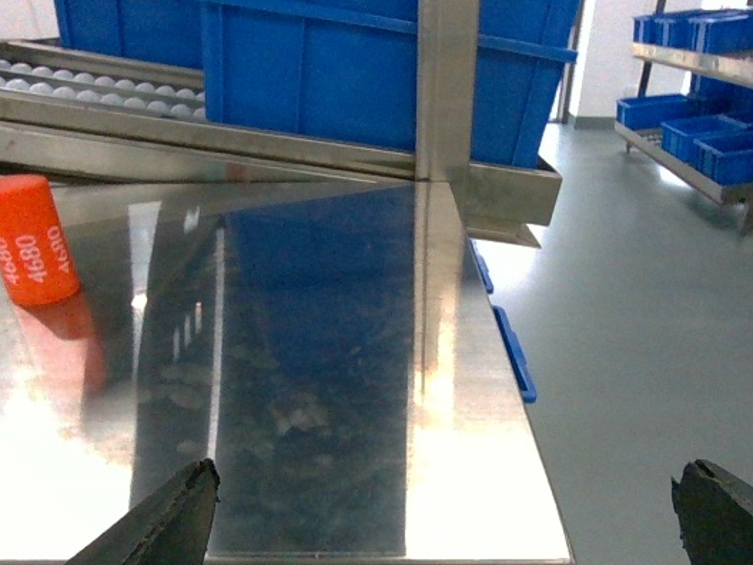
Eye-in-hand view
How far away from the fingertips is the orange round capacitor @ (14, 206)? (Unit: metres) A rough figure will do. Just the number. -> 0.39
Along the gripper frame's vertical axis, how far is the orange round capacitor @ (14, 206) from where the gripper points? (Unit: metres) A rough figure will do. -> 0.04 down
